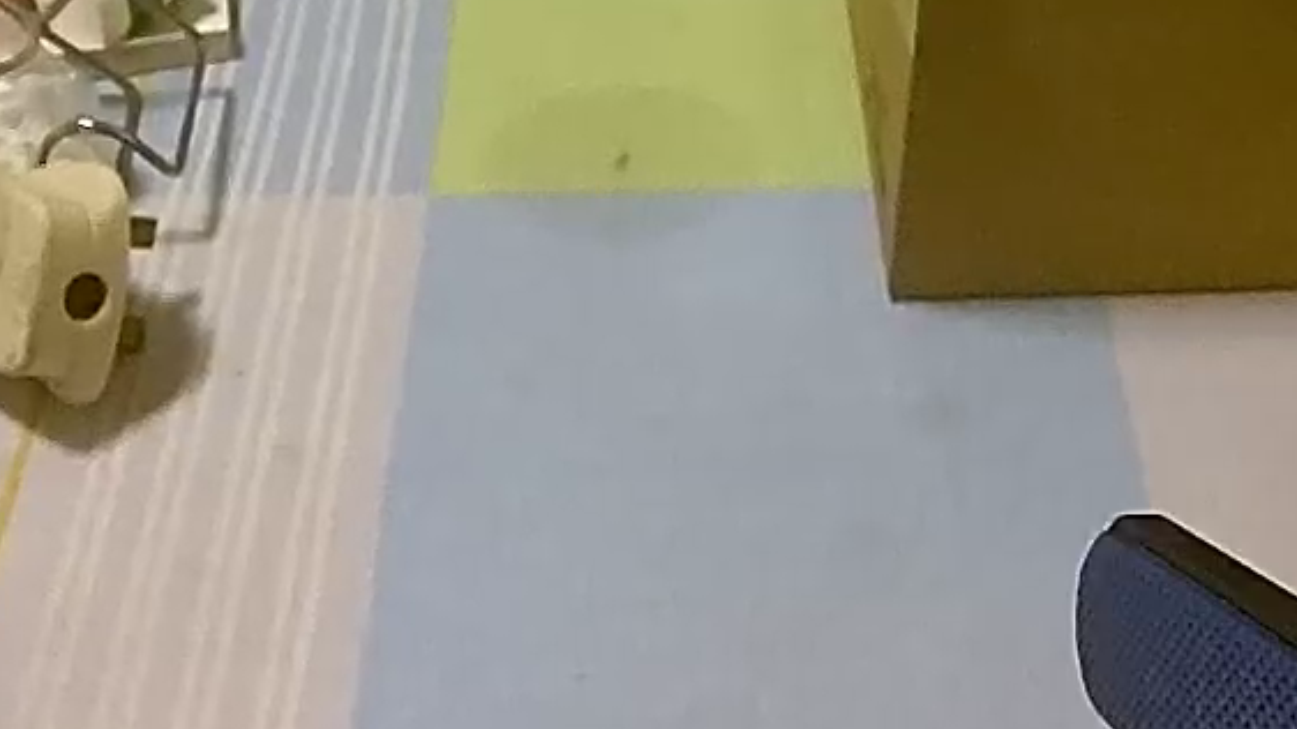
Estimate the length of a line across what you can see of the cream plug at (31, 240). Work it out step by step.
True span: about 4.3 cm
Endpoints: (25, 382), (35, 163)
Span in the image = sqrt((35 - 25)^2 + (382 - 163)^2) = 219 px
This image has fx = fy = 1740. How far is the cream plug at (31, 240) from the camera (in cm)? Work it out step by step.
Depth = focal length * true span / span in the image = 1740 * 4.3 / 219 = 34.2 cm
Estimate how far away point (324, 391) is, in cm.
34.8
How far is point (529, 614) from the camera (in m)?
0.303
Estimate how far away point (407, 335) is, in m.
0.359
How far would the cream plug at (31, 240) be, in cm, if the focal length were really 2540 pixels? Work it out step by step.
Depth = focal length * true span / span in the image = 2540 * 4.3 / 219 = 49.9 cm
